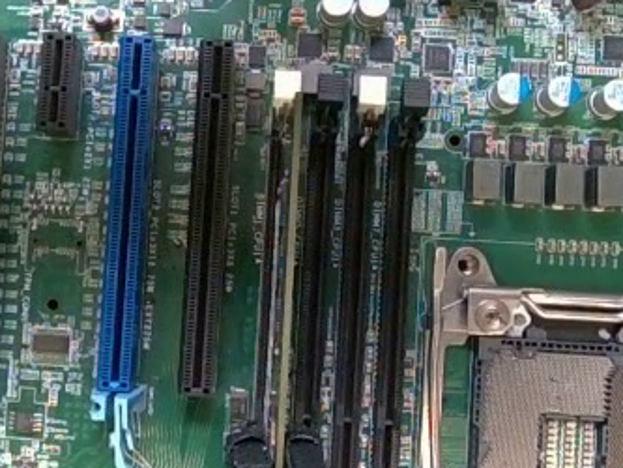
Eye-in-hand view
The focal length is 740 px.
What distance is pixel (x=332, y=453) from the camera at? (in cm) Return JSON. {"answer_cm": 18.7}
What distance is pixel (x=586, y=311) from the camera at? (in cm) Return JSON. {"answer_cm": 19.5}
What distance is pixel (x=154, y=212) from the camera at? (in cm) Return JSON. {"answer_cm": 19.1}
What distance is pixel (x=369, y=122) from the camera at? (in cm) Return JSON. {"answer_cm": 18.3}
